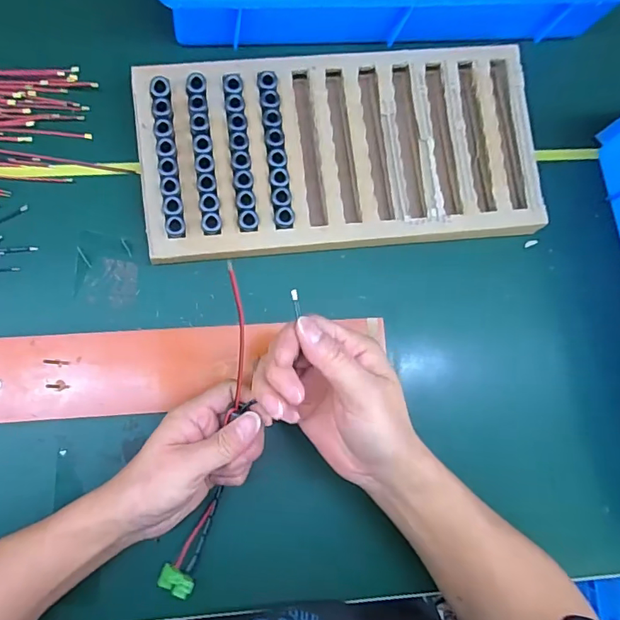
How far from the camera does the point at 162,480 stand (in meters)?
0.314

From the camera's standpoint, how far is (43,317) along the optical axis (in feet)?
1.273

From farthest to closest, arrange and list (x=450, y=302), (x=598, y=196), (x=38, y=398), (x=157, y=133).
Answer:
(x=598, y=196) > (x=450, y=302) > (x=157, y=133) > (x=38, y=398)

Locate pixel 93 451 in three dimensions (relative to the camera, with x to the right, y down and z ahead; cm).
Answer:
(-18.5, 12.0, 37.6)

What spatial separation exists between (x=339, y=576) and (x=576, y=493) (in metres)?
0.232

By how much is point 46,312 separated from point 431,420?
1.182 ft

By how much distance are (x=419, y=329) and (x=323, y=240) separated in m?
0.122

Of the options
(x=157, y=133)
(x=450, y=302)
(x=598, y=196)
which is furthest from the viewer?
(x=598, y=196)

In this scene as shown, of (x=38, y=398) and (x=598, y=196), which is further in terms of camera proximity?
(x=598, y=196)

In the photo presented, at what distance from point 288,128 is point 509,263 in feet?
0.792

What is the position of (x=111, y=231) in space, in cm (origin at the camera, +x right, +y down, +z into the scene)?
(-18.0, -7.0, 41.1)

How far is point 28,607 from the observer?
0.981 ft

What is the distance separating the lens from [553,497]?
47.3 cm

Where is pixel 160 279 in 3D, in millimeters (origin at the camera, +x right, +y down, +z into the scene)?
(-136, -27, 414)

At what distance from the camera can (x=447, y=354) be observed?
0.469m

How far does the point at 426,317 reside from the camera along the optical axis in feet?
1.528

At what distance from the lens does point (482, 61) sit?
0.489 meters

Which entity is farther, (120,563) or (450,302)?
(450,302)

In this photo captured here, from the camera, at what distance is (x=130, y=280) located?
0.411 meters

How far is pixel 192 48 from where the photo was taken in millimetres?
455

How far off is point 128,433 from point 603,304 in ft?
1.479

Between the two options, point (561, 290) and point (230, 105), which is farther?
point (561, 290)

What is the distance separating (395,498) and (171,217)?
0.282 metres
